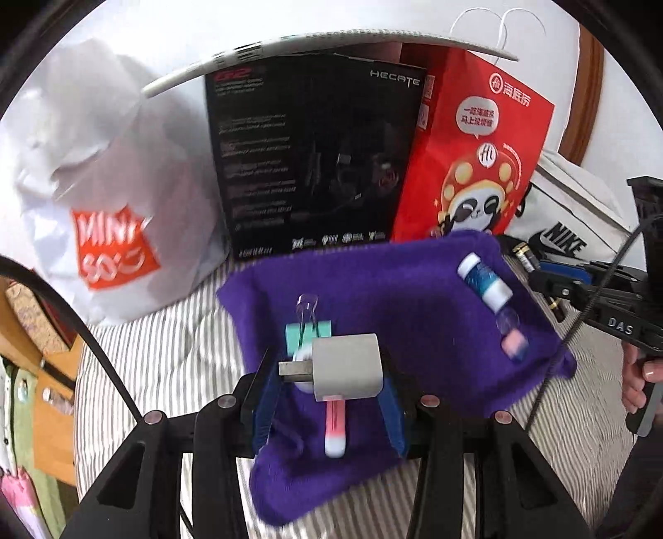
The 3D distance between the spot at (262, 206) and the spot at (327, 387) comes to 21.2 centimetres.
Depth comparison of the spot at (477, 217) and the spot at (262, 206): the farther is the spot at (477, 217).
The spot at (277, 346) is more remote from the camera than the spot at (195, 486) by 18.4 centimetres.
